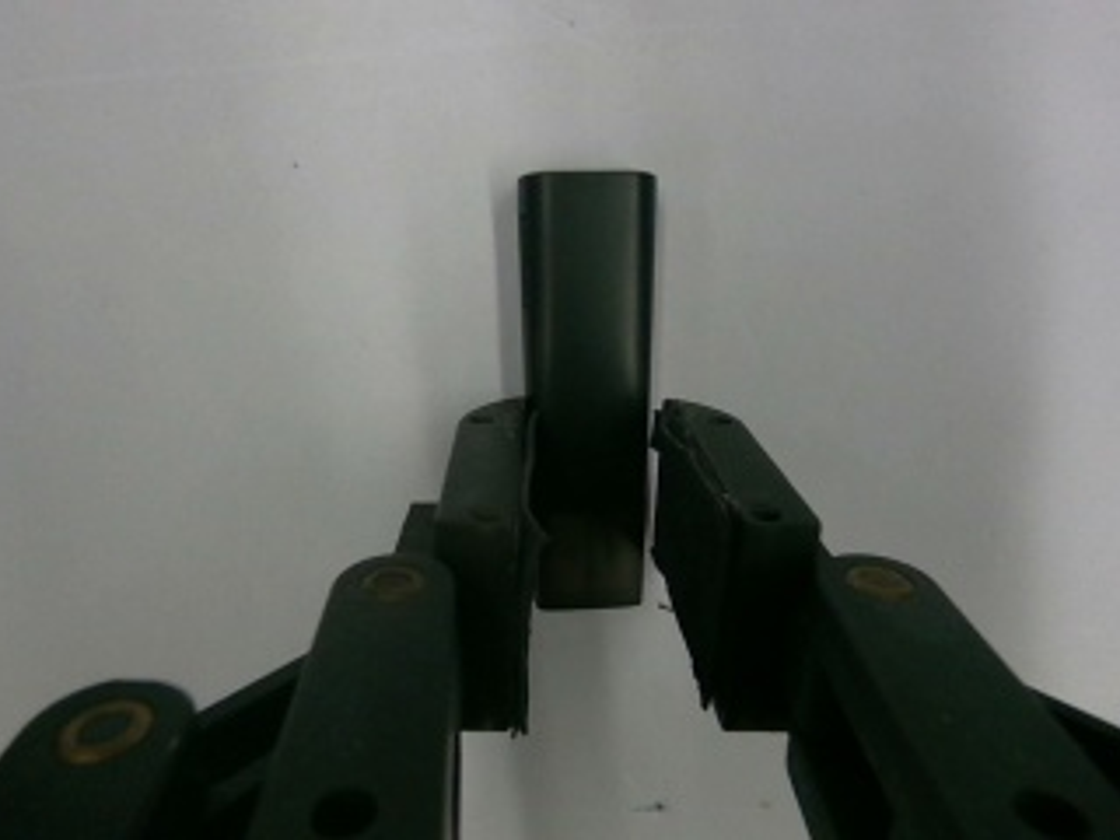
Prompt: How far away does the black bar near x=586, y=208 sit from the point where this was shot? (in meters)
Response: 0.085

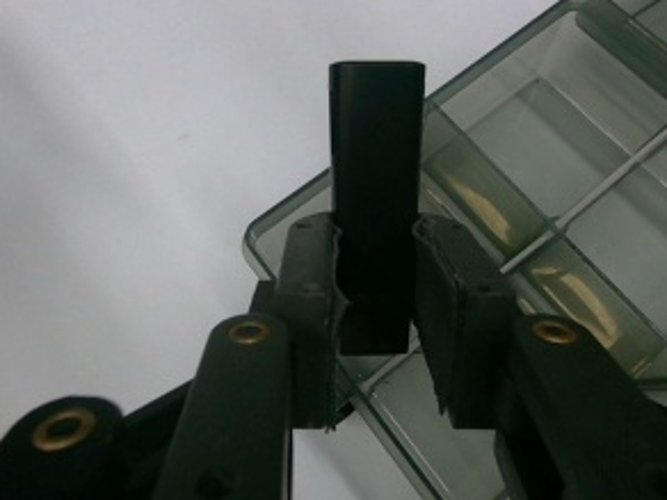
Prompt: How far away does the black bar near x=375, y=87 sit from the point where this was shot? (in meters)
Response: 0.084

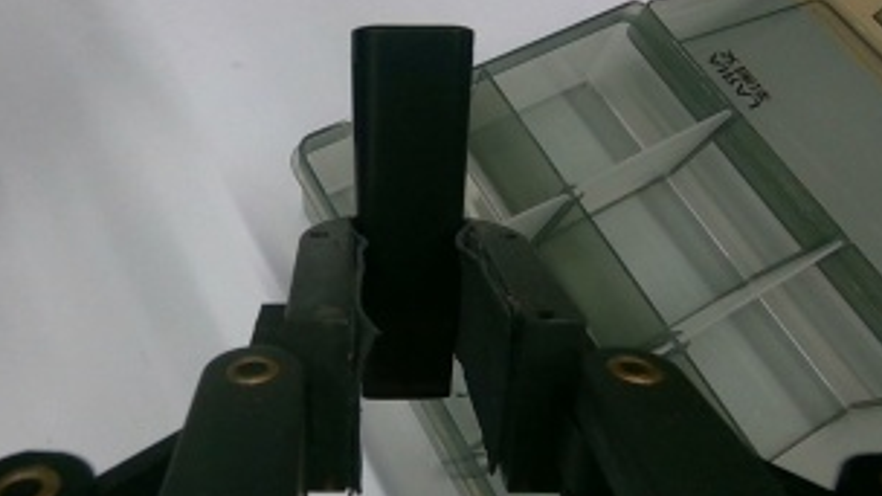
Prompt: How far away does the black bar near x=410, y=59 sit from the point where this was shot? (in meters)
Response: 0.084

